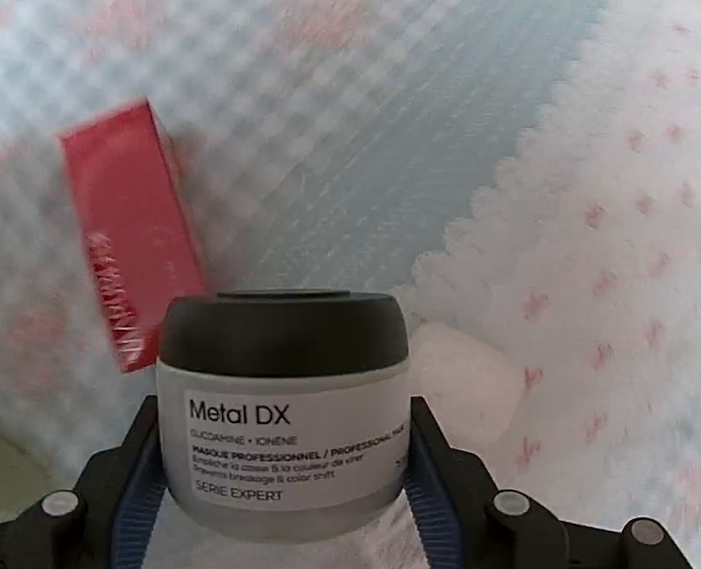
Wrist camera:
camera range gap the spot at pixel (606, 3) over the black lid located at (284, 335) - 16.1cm.
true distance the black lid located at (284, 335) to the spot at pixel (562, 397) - 17.8cm.
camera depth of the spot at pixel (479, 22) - 23.1cm.
